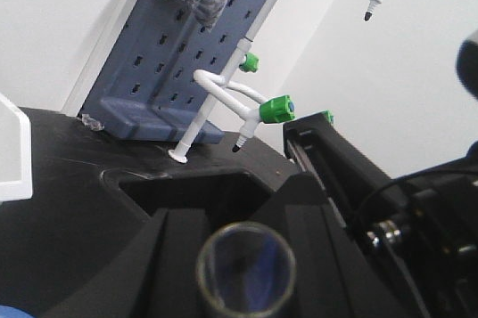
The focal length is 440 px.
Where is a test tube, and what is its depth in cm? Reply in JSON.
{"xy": [245, 262], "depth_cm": 9.0}
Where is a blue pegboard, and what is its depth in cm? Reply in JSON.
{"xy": [145, 97], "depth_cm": 90.1}
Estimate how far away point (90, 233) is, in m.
0.510
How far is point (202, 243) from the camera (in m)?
0.100
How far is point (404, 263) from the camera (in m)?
0.163
